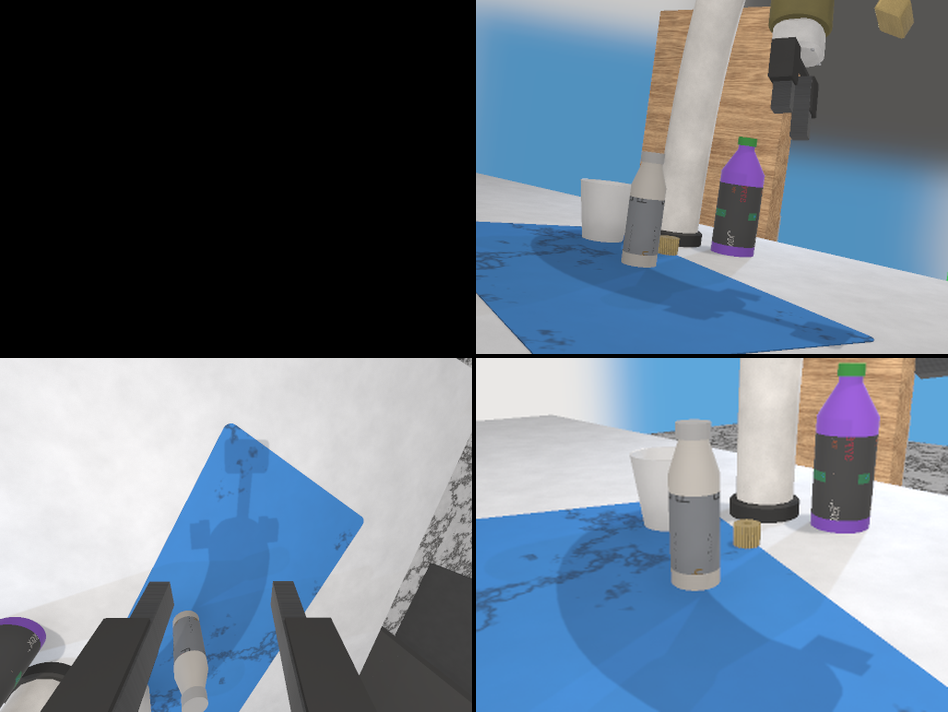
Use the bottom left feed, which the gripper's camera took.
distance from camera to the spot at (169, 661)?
39 cm
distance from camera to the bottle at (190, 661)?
27 cm
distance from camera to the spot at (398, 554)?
48 cm
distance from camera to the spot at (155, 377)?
25 cm
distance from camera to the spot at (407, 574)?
156 cm
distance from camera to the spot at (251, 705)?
50 cm
